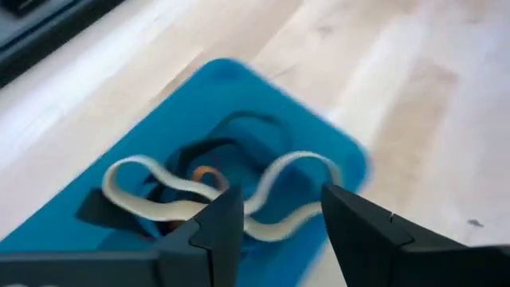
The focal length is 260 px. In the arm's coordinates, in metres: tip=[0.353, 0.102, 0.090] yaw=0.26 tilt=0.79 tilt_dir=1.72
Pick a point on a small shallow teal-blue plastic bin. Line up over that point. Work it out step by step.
Small shallow teal-blue plastic bin: at (224, 90)
Spot straight below the gripper: (256, 224)
Error right in the picture ≈ -0.029 m
Error up in the picture ≈ 0.093 m
Picture right, in the arm's axes = (cos(yaw), sin(yaw)) = (cos(0.26), sin(0.26)) = (0.966, 0.257)
Picture up, in the arm's axes = (-sin(yaw), cos(yaw)) = (-0.257, 0.966)
Move = error right · picture right + error up · picture up = -0.029 · (0.966, 0.257) + 0.093 · (-0.257, 0.966) = (-0.052, 0.082) m
Target = tip + move = (0.353, 0.102) + (-0.052, 0.082) = (0.301, 0.184) m
Length of the move = √((-0.052)² + 0.082²) = 0.097 m
Lined up to begin with (within 0.02 m)? 0.097 ≥ 0.02, so no
